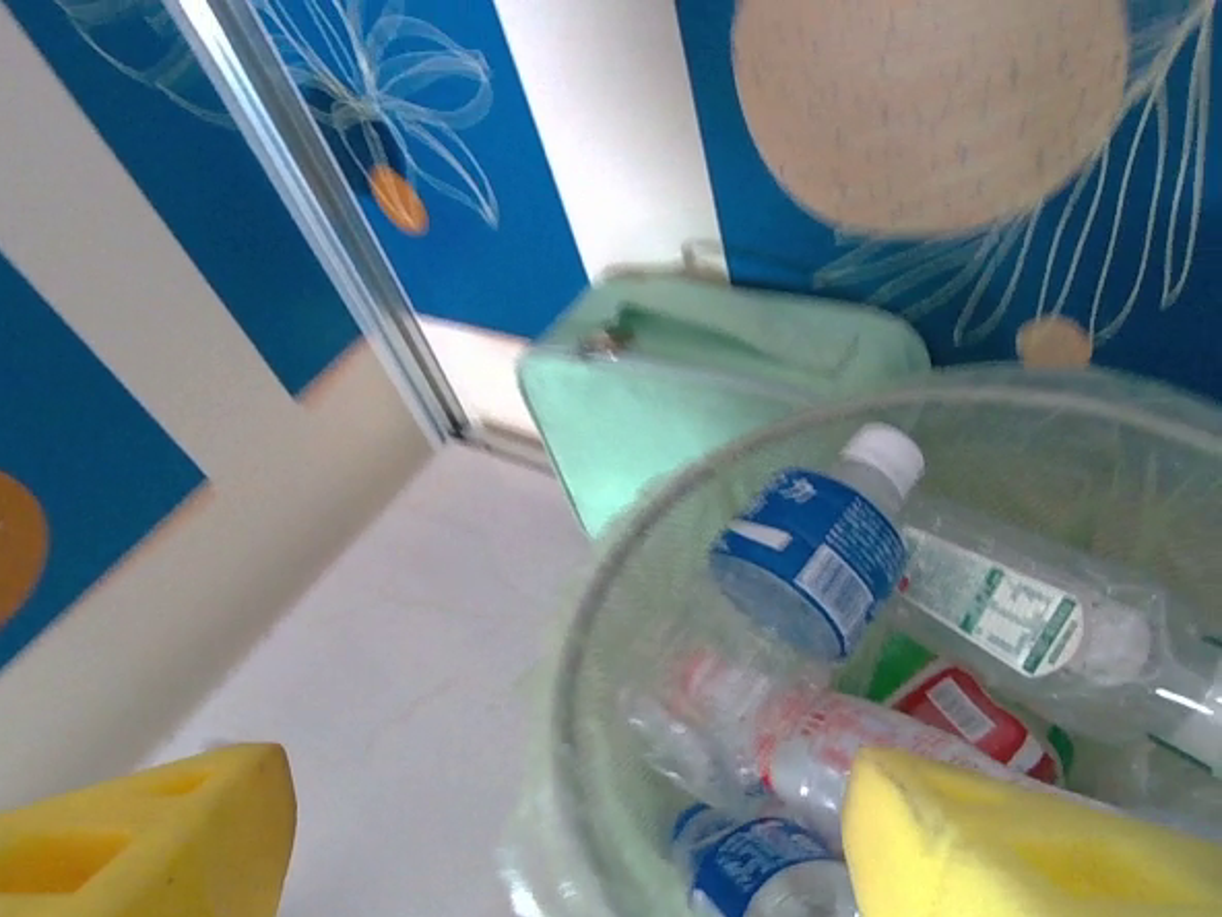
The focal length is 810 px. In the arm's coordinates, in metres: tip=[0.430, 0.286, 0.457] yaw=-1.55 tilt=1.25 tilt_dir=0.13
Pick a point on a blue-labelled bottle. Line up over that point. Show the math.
Blue-labelled bottle: at (812, 550)
Where the gripper would land: below the picture
Gap right in the picture ≈ 0.046 m
Gap up in the picture ≈ 0.146 m
Picture right, in the arm's axes = (cos(yaw), sin(yaw)) = (cos(-1.55), sin(-1.55)) = (0.021, -1.000)
Picture up, in the arm's axes = (-sin(yaw), cos(yaw)) = (1.000, 0.021)
Move = gap right × picture right + gap up × picture up = 0.046 × (0.021, -1.000) + 0.146 × (1.000, 0.021) = (0.147, -0.043) m
Target = tip + move = (0.430, 0.286) + (0.147, -0.043) = (0.577, 0.243) m
Length of the move = √(0.147² + (-0.043)²) = 0.153 m
Lined up before the move (within 0.02 m)? 0.153 ≥ 0.02, so no
